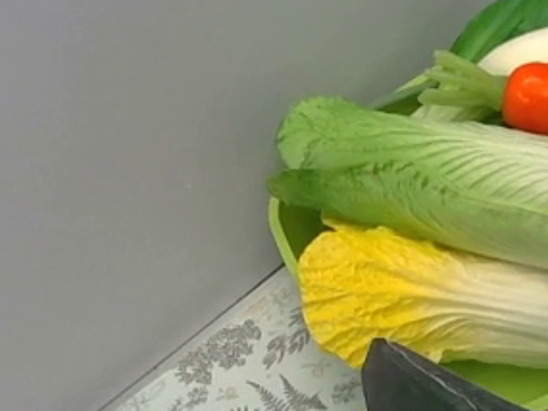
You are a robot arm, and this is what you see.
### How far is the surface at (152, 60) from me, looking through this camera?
0.506 m, roughly.

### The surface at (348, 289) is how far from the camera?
Looks like 0.483 m.

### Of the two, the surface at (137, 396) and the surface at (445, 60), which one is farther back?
The farther one is the surface at (137, 396).

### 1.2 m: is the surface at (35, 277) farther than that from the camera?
no

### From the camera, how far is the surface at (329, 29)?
It's about 0.579 m away.

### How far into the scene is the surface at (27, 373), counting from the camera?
Maybe 0.589 m.

